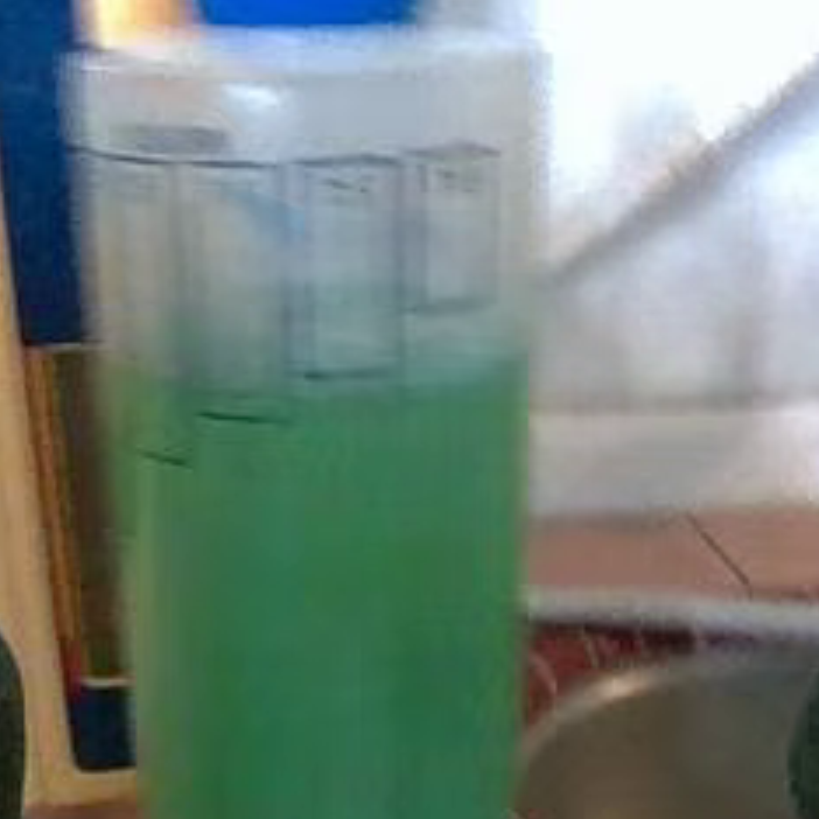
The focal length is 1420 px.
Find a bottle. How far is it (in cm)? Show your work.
Position in the image: (323, 624)
Edge pixels: (113, 460), (523, 460)
Apparent size = 523 - 113 = 410 px
Physical size ≈ 5.5 cm
Distance = focal length × physical size / apparent size = 1420 × 5.5 / 410 = 19.0 cm
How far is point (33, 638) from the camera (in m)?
0.267
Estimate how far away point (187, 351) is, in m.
0.175
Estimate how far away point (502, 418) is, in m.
0.186
